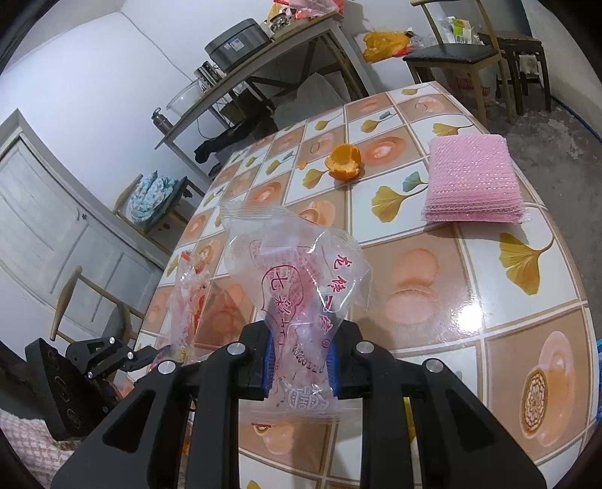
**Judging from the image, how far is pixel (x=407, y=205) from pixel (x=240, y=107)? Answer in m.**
Straight line: 1.921 meters.

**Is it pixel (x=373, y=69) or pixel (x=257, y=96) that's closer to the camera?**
Pixel (x=373, y=69) sits closer.

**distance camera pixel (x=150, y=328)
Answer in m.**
I'd say 0.332 meters.

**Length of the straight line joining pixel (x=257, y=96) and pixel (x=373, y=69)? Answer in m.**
Approximately 1.157 meters.

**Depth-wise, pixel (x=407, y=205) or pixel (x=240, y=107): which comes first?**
Pixel (x=407, y=205) sits closer.

